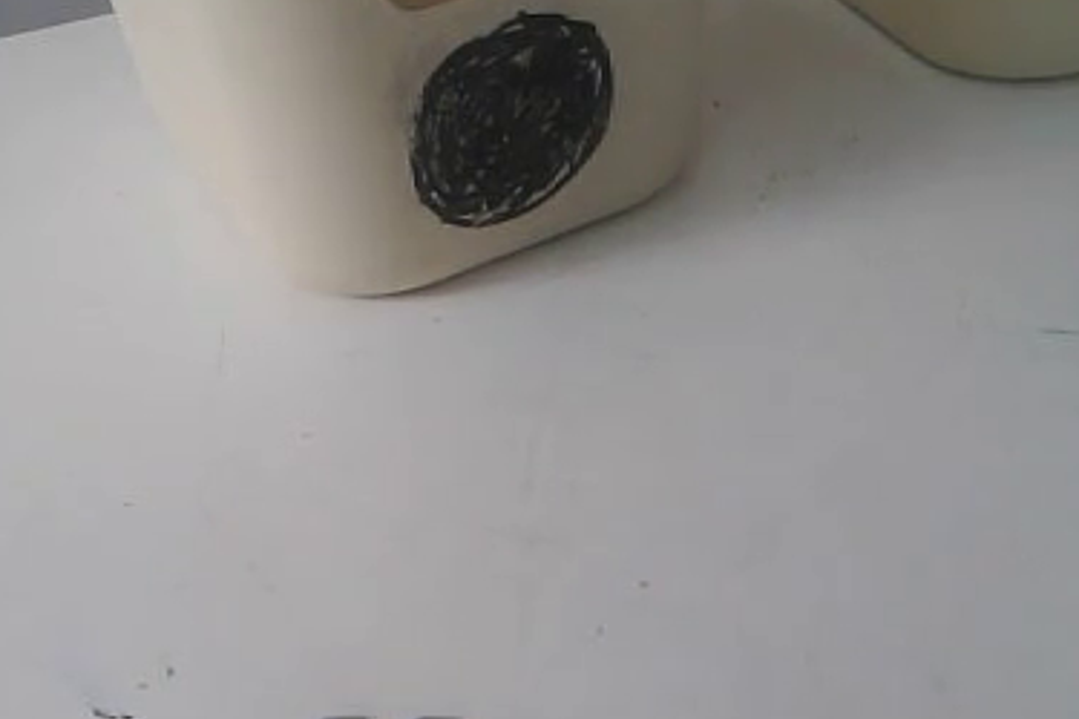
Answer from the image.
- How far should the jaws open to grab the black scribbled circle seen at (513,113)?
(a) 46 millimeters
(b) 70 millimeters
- (b)
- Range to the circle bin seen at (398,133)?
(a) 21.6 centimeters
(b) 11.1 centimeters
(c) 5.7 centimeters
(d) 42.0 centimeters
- (d)
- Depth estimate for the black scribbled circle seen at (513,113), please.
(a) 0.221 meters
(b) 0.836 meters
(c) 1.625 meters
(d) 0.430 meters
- (d)
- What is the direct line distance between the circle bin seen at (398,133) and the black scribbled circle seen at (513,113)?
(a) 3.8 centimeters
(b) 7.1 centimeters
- (a)
